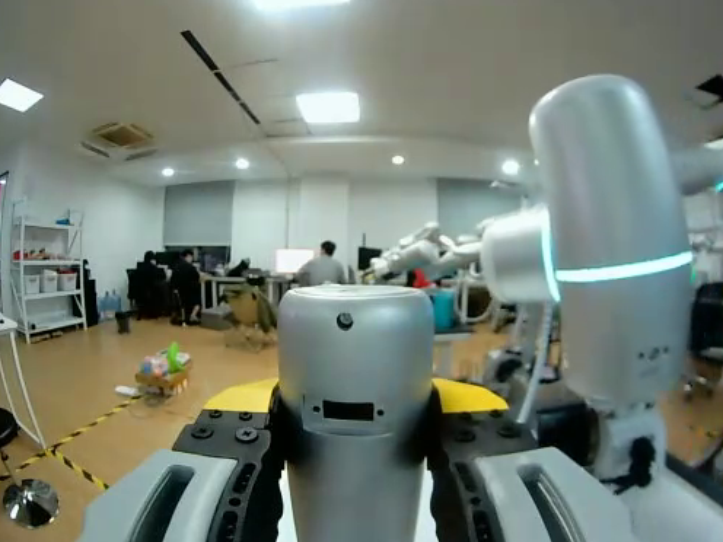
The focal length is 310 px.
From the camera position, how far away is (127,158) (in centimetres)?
339.6

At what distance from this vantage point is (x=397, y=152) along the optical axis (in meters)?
3.99

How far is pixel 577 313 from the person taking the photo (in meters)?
0.14

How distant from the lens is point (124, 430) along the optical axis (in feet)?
4.29

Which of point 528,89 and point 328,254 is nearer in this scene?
point 528,89

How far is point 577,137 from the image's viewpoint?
12.4 cm

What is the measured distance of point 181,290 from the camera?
4.28 m

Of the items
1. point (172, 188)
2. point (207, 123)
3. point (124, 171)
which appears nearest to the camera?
point (207, 123)

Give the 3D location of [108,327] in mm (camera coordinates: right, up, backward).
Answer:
(-3712, -907, -3374)

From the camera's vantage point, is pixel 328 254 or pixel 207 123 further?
pixel 328 254

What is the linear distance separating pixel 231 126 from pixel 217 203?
194.4cm

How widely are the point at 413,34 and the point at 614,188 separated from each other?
2273 mm

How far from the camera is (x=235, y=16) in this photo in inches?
53.69

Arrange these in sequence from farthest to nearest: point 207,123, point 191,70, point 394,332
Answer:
point 207,123
point 191,70
point 394,332

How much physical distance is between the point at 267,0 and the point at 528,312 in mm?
2640

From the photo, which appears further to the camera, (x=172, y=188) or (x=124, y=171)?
(x=172, y=188)

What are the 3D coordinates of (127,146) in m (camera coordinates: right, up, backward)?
(-3.219, 1.639, -3.073)

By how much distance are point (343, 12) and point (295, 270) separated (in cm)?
371.2

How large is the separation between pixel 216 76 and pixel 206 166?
248.9 cm

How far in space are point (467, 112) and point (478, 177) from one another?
6.669ft

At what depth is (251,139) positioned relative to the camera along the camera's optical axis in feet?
11.67

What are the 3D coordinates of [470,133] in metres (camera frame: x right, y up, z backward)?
(1.354, 1.691, -3.391)

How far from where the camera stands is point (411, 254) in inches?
58.22
